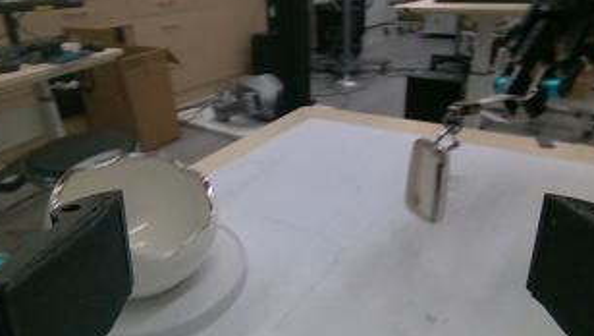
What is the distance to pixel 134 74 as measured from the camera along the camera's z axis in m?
2.123

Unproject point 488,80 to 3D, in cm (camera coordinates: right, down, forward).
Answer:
(89.6, -40.9, 199.1)

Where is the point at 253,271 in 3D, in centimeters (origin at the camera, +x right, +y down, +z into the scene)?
(-4.1, 9.7, 38.9)

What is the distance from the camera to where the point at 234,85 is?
106.56 inches

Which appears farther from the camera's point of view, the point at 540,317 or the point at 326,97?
the point at 326,97

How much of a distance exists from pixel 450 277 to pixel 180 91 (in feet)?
9.032

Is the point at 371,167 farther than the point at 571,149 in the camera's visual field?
No

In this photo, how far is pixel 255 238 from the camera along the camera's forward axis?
0.439 metres

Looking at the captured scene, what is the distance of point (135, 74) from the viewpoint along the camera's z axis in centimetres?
213.0

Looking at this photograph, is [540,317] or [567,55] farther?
[567,55]

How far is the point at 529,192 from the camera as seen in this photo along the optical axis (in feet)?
1.663

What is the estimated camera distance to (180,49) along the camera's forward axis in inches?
110.57

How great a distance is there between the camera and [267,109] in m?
2.541

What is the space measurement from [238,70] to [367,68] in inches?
47.83

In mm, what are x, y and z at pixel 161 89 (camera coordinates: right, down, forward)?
(-743, -425, 2282)

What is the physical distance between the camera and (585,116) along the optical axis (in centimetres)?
220.3

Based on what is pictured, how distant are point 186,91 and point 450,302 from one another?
9.208 ft

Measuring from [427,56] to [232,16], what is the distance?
1.912 metres

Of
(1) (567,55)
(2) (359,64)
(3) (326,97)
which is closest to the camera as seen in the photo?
(1) (567,55)

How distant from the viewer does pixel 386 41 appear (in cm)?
486.3

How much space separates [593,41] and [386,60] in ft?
11.846

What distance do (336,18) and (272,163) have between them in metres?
3.347

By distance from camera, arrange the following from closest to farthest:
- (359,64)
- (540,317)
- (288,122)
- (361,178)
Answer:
(540,317) < (361,178) < (288,122) < (359,64)
